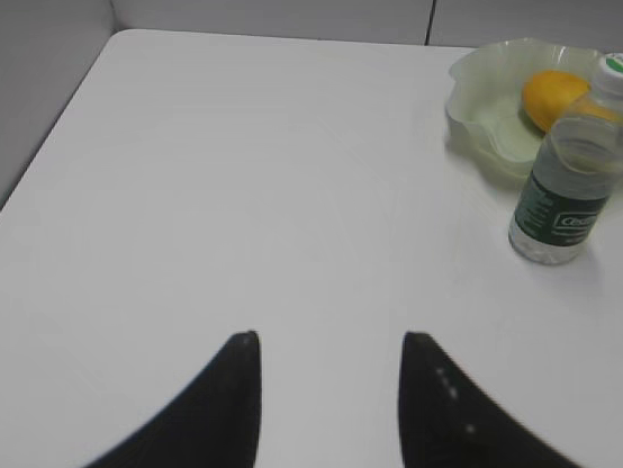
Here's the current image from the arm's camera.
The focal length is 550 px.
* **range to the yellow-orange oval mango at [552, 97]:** 54.5 cm
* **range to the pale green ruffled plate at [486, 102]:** 59.4 cm
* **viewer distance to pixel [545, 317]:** 41.8 cm
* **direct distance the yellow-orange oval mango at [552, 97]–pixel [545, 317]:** 24.3 cm
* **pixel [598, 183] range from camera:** 38.9 cm
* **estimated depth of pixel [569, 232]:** 42.2 cm
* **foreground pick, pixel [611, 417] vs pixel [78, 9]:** Pixel [611, 417]
